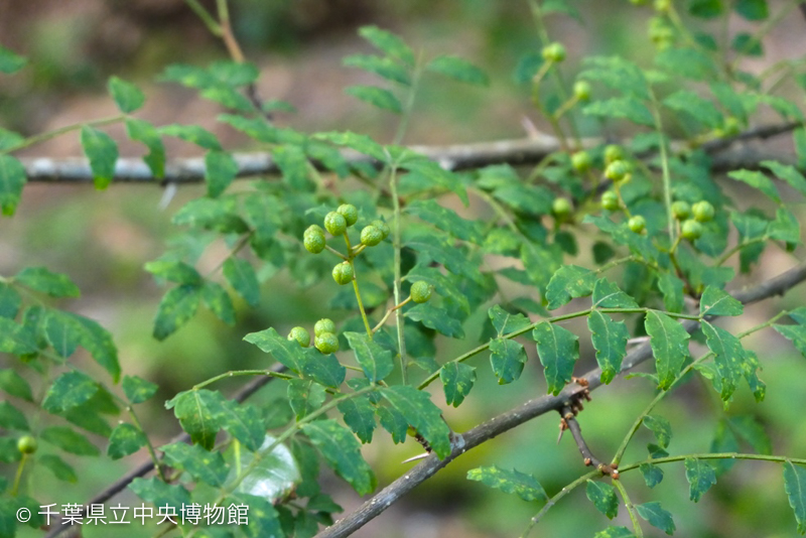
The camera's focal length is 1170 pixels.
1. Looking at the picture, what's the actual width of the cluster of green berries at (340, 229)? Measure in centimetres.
About 1.9 cm
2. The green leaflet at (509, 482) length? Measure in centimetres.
About 1.7 cm
